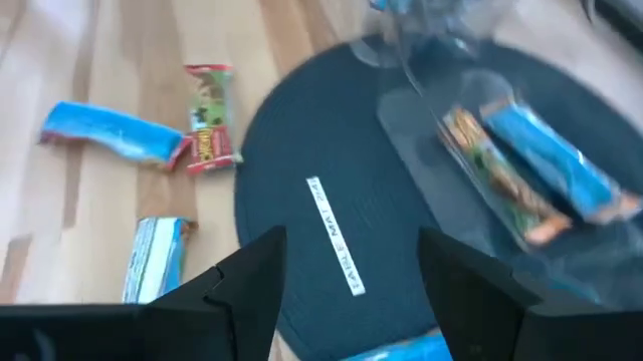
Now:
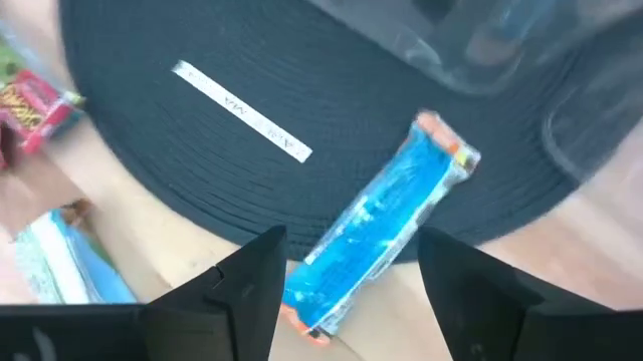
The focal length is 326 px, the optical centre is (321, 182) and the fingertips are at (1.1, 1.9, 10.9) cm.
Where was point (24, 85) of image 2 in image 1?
[216, 134]
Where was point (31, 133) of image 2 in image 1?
[199, 163]
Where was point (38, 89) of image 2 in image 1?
[222, 140]
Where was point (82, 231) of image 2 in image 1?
[183, 243]
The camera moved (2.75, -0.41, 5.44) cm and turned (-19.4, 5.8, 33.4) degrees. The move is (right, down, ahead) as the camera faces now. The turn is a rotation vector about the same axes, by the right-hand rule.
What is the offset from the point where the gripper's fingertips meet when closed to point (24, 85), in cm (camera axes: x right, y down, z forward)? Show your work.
Same point in image 1: (216, 134)
Lens distortion: small
With the camera's turn undone = (216, 134) rotated by (19.4, -5.8, -33.4) degrees = (126, 101)
Parallax in x = 126 - 24 = 102 px
Pixels from centre = 126 - 321 = -195 px
Depth = (focal length × move right - pixels from centre × move ahead) / parallax = (326 × 2.75 - (-195) × 5.44) / 102 = (896.5 - (-1060.8)) / 102 = 1957.3 / 102 = 19.2 cm
Right of the camera ≈ -17.7 cm
Down from the camera ≈ -5.8 cm
Offset = (right, down, depth) - fingertips = (-17.7, -5.8, 19.2) - (1.1, 1.9, 10.9) = (-18.8, -7.7, 8.3) cm
Would closing now pinch that exact spot? no
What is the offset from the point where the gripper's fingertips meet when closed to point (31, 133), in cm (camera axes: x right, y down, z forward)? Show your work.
Same point in image 1: (199, 163)
Lens distortion: small
With the camera's turn undone = (199, 163) rotated by (19.4, -5.8, -33.4) degrees = (133, 139)
Parallax in x = 133 - 31 = 102 px
Pixels from centre = 133 - 321 = -188 px
Depth = (focal length × move right - pixels from centre × move ahead) / parallax = (326 × 2.75 - (-188) × 5.44) / 102 = (896.5 - (-1022.72)) / 102 = 1919.22 / 102 = 18.8 cm
Right of the camera ≈ -16.9 cm
Down from the camera ≈ -2.9 cm
Offset = (right, down, depth) - fingertips = (-16.9, -2.9, 18.8) - (1.1, 1.9, 10.9) = (-18.0, -4.8, 7.9) cm
Would closing now pinch that exact spot? no
